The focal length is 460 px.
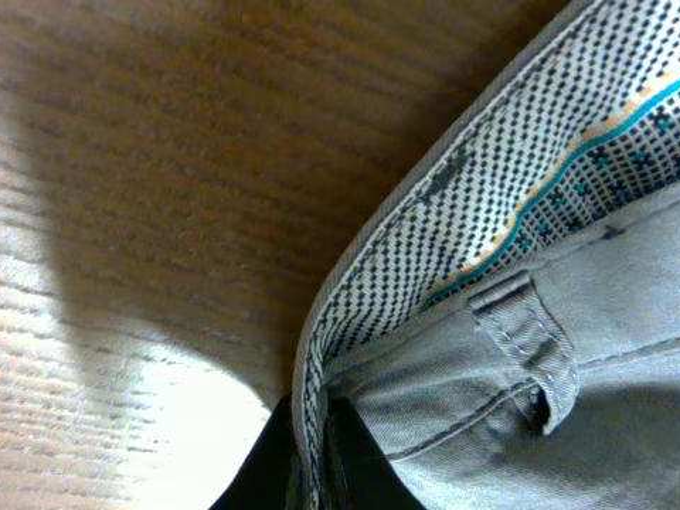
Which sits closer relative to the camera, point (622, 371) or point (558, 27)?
point (558, 27)

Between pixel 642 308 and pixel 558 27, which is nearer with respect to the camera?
pixel 558 27

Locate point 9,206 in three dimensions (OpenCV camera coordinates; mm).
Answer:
(-51, -7, 67)

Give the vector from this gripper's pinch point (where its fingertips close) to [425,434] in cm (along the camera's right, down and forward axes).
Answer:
(2.6, 0.7, 1.0)

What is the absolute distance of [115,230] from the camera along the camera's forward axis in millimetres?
72

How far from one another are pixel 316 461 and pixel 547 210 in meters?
0.06

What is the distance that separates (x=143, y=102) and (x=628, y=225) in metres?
0.09

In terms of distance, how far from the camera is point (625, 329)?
0.341 ft

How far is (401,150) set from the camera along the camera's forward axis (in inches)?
3.06

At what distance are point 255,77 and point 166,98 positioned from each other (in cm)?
1.3

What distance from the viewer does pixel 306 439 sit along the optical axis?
7.9 centimetres

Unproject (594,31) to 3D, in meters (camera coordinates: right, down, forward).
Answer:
(0.040, -0.035, 0.074)

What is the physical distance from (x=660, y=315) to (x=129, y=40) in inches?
4.55

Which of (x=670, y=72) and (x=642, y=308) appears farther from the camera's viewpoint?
(x=642, y=308)

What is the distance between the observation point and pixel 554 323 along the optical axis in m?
0.10

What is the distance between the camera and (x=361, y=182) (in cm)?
7.8

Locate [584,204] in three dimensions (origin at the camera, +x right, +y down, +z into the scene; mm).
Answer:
(47, -10, 91)

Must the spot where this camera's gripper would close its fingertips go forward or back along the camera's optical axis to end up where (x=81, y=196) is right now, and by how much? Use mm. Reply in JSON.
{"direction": "back", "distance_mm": 26}

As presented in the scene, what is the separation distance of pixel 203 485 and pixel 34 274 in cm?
6.0

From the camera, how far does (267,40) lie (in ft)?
0.21

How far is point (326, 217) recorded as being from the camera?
0.262 feet

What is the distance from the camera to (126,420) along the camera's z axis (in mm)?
89

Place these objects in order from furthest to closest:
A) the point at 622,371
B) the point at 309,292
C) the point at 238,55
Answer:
1. the point at 622,371
2. the point at 309,292
3. the point at 238,55

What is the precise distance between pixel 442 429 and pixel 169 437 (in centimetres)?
6.0

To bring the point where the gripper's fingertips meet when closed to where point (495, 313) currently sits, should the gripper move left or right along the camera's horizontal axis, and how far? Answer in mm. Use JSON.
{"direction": "right", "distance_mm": 38}

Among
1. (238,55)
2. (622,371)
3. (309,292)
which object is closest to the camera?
(238,55)

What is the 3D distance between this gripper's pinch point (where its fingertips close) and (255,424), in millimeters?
12
